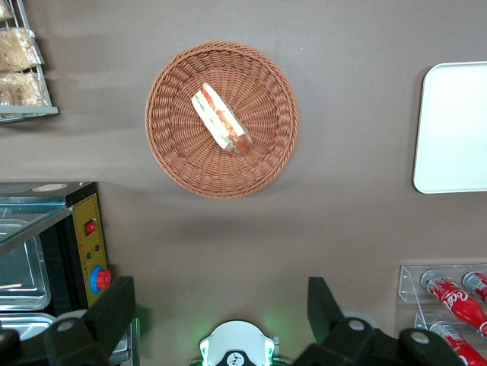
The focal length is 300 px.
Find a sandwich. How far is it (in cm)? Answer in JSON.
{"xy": [222, 120], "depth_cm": 51.2}
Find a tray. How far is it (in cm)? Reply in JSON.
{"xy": [456, 130], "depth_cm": 61.2}
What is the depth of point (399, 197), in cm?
65.2
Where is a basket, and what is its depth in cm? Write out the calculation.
Location: (171, 164)
Edge pixels: (221, 41), (221, 198)
Span in pixels = 198 - 41 = 157 px
Real span: about 29.3 cm
Depth = focal length * real span / span in pixels = 300 * 29.3 / 157 = 56.0 cm
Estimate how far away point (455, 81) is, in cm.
58.9
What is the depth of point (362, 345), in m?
0.093
